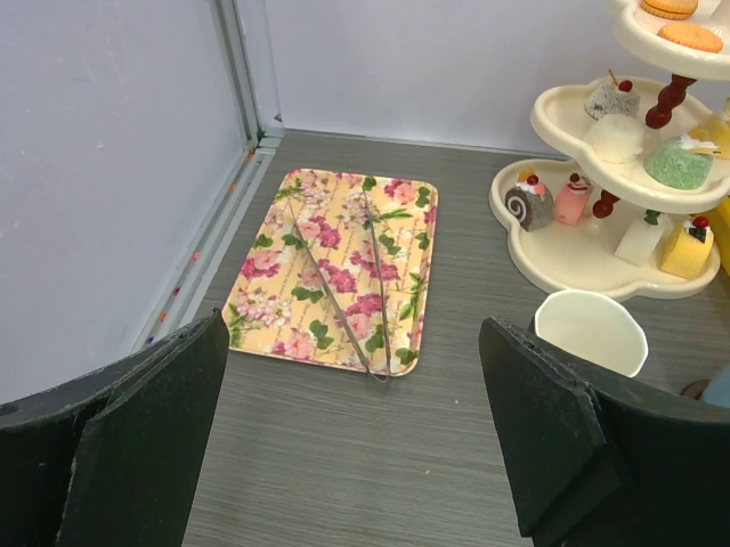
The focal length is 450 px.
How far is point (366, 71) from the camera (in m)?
0.66
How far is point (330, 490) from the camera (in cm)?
37.9
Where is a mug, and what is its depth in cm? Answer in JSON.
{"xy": [586, 324], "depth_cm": 37.2}
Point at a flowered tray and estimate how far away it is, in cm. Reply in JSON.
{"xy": [280, 316], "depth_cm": 48.6}
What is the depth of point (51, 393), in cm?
8.5
